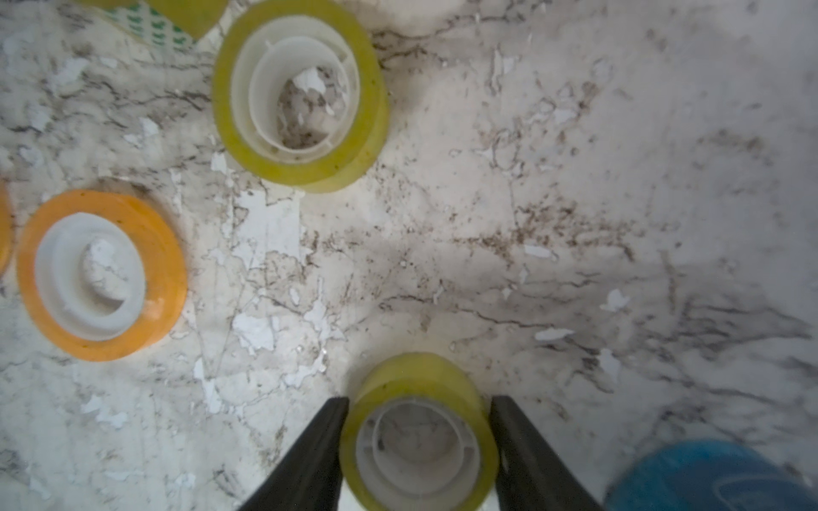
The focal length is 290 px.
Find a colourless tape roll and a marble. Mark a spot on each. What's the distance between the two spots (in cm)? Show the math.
Colourless tape roll: pixel (419, 448), depth: about 9.9 cm
Marble: pixel (572, 235), depth: about 9.1 cm
Offset across the image: about 8.4 cm
Depth offset = 9.9 - 9.1 = 0.8 cm
Straight-line distance = sqrt(offset across the image^2 + depth offset^2) = sqrt(8.4^2 + 0.8^2) = 8.4 cm
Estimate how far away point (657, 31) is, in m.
0.084
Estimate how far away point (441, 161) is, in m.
0.091
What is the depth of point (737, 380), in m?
0.092
